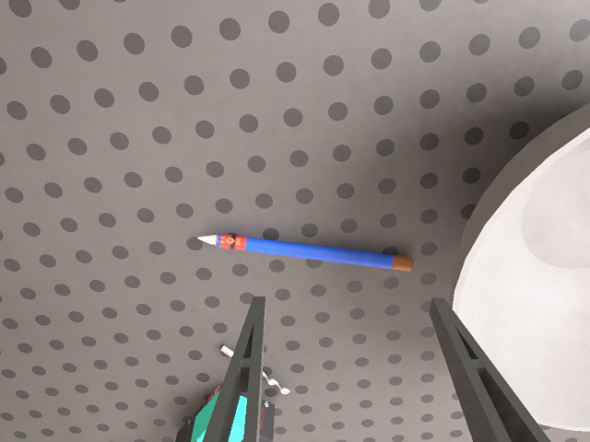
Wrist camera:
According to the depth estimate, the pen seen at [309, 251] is 264 mm from the camera.
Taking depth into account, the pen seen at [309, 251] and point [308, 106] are 80 mm apart.
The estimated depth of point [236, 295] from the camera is 289 mm.
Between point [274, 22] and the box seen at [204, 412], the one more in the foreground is point [274, 22].
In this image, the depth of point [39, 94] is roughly 225 mm.
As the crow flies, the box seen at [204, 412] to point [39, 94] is 228 mm.
